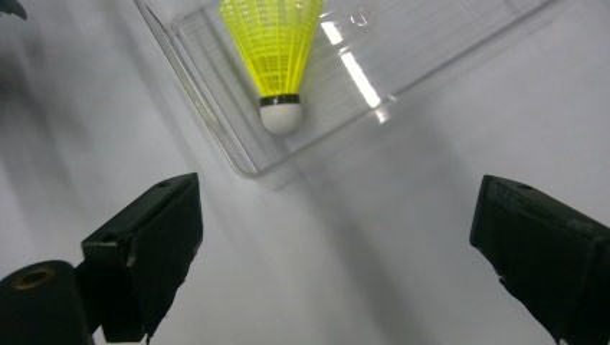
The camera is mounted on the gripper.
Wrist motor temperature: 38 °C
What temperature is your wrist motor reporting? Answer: My wrist motor is reporting 38 °C.
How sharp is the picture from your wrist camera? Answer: Slightly blurry and grainy.
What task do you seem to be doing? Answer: I seem to be either picking the shuttlecock out of the clear container or having just placed it there.
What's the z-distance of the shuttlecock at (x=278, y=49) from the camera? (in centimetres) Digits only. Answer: 18.8
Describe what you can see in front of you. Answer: A clear plastic container sits on a pale, plain surface, with a bright yellow shuttlecock with a white tip inside it. My two black gripper fingers are open at the left and right edges of the view. Part of a small dark object shows in the top left corner.
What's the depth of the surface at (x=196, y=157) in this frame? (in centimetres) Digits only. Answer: 21.8
